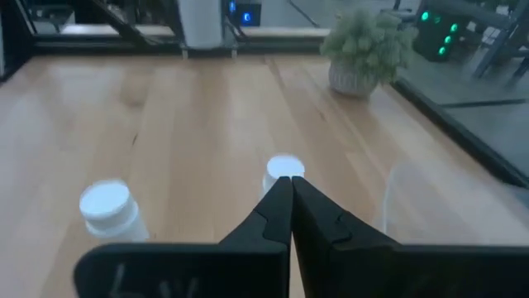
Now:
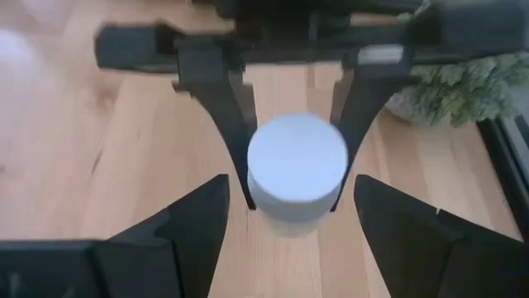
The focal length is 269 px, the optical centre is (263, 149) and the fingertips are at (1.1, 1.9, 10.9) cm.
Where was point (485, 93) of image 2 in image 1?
[388, 51]
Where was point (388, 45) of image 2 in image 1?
out of view
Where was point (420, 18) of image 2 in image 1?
out of view
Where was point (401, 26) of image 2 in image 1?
out of view
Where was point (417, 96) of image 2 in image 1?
[352, 68]
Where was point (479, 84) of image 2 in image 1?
[382, 45]
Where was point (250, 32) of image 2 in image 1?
out of view
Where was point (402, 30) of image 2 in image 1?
out of view
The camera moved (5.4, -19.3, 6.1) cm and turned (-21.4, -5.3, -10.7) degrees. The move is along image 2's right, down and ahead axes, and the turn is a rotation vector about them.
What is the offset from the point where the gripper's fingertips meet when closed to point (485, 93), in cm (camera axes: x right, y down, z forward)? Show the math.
Match in image 1: (388, 51)
Lens distortion: small
With the camera's turn undone = (388, 51) rotated by (21.4, 5.3, 10.7) degrees = (487, -60)
Shift in y = -60 - 93 = -153 px
Pixels from centre = -60 - 149 = -209 px
Depth = (focal length * move down - pixels from centre * move ahead) / shift = (269 * (-19.3) - (-209) * 6.1) / (-153) = (-5191.7 - (-1274.9)) / (-153) = -3916.8 / (-153) = 25.6 cm
Right of the camera: about 21.5 cm
Down from the camera: about -5.4 cm
Offset = (right, down, depth) - fingertips = (21.5, -5.4, 25.6) - (1.1, 1.9, 10.9) = (20.4, -7.3, 14.7) cm
Between the fingers? no
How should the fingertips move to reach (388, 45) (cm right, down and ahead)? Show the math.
Match in image 1: out of view, so can't triangulate
Estimated depth: about 12.1 cm
Right of the camera = (x - centre x) * depth / focal length = (388 - 263) * 12.1 / 269 = 5.6 cm
Down from the camera = (y - centre y) * depth / focal length = (45 - 149) * 12.1 / 269 = -4.7 cm
Offset = (right, down, depth) - fingertips = (5.6, -4.7, 12.1) - (1.1, 1.9, 10.9) = (4.5, -6.6, 1.2) cm
Between the fingers? no
